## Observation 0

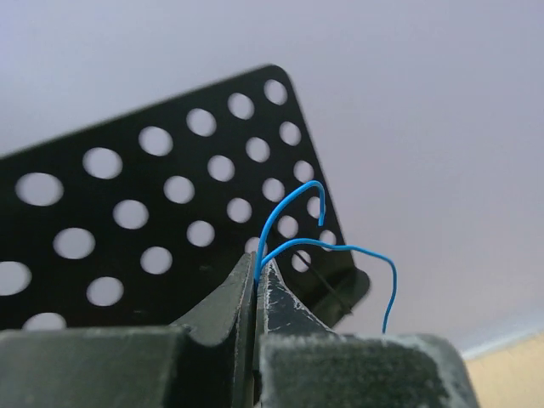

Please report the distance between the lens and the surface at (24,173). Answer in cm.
21.7 cm

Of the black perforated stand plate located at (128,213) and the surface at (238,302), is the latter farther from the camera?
No

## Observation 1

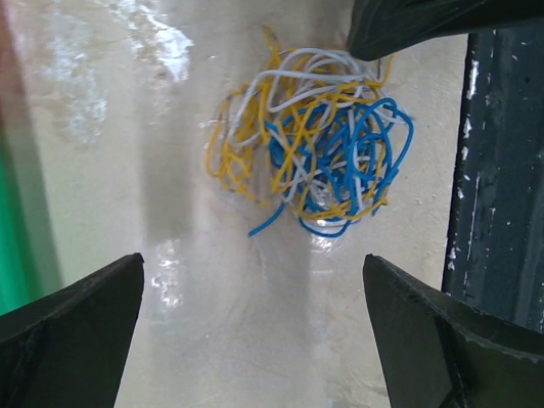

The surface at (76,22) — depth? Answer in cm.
17.3 cm

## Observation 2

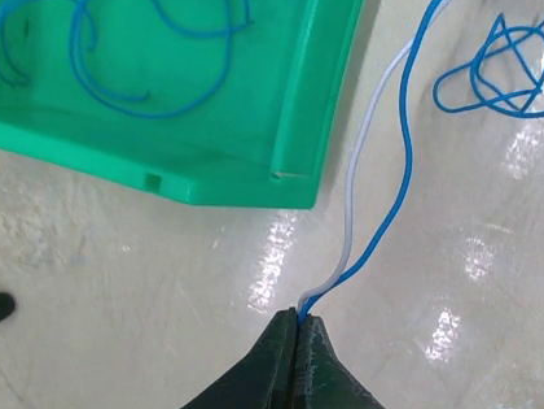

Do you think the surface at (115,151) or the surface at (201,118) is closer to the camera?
The surface at (115,151)

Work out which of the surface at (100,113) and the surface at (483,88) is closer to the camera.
The surface at (483,88)

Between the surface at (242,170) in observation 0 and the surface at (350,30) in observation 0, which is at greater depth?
The surface at (350,30) in observation 0

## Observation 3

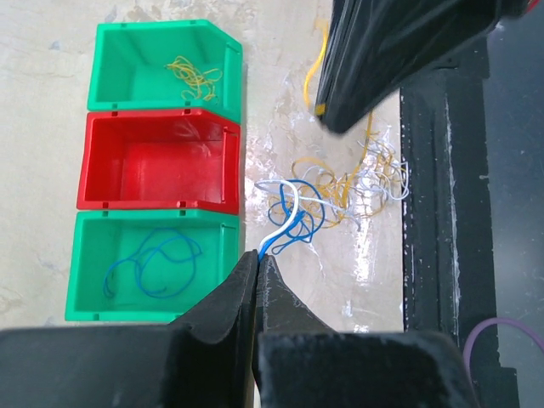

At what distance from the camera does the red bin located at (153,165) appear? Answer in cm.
46.0 cm

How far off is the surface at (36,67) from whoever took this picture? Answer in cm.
50.0 cm

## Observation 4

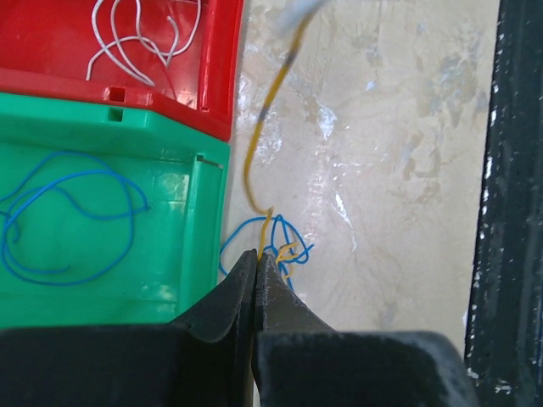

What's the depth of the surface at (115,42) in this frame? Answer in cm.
23.1 cm

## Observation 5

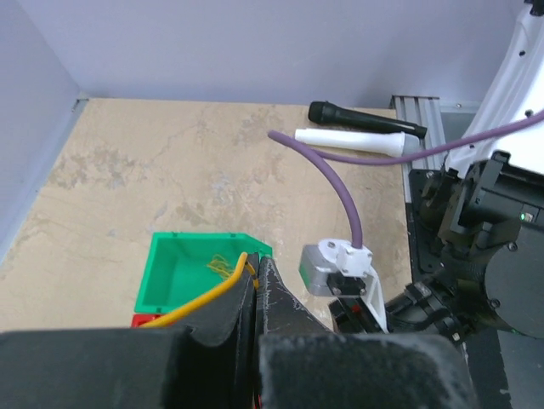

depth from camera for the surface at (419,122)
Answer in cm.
68.7 cm

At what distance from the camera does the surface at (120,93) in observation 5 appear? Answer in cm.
79.6 cm

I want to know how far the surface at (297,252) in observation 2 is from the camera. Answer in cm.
27.0 cm

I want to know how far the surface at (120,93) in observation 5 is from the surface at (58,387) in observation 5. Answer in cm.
89.4 cm

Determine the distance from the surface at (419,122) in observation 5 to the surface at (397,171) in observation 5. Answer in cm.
13.9 cm

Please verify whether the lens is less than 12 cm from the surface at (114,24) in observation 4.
No

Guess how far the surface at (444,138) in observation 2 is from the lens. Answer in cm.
24.4 cm

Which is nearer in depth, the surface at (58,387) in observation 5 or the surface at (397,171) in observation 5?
The surface at (58,387) in observation 5

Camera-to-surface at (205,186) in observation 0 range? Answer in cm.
29.1 cm

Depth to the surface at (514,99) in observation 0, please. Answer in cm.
56.6 cm

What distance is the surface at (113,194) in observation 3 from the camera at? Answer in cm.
43.2 cm

